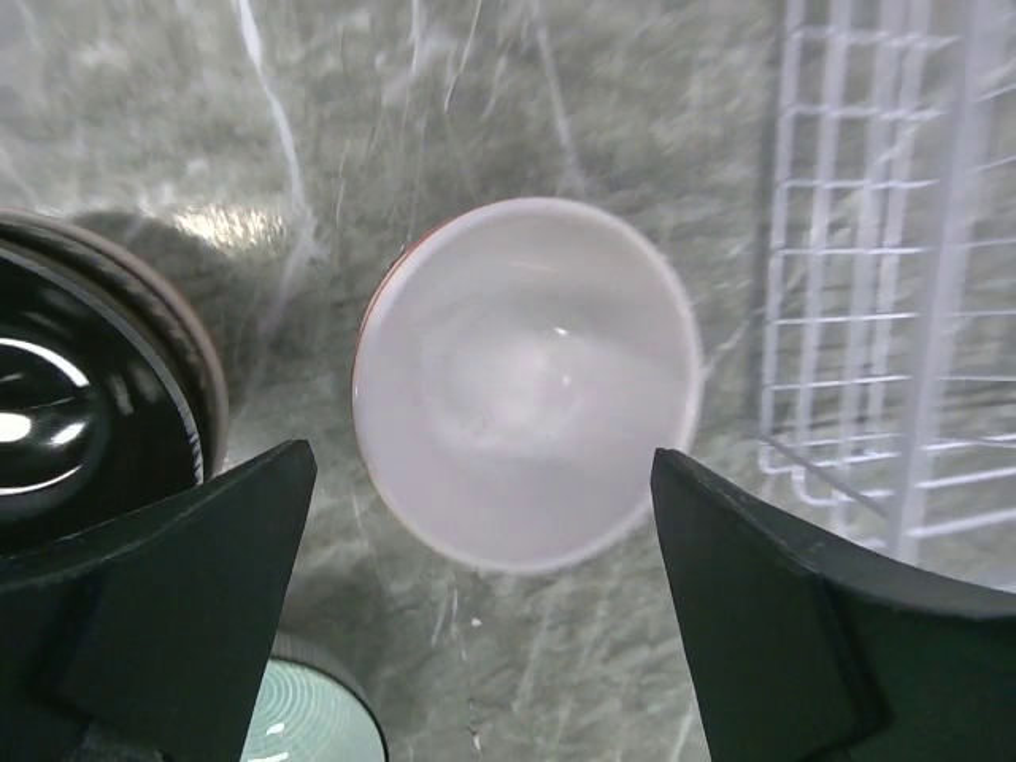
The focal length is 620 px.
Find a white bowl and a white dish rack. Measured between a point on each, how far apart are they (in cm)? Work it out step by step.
White bowl: pixel (527, 369), depth ≈ 27.1 cm
White dish rack: pixel (886, 413), depth ≈ 34.0 cm
Offset across the image ≈ 20.2 cm
Depth offset = 34.0 − 27.1 = 6.9 cm
Total distance = √(offset across the image² + depth offset²) = √(20.2² + 6.9²) = 21.3 cm
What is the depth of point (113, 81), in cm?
21.1
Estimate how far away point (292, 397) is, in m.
0.252
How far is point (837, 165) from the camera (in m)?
0.295
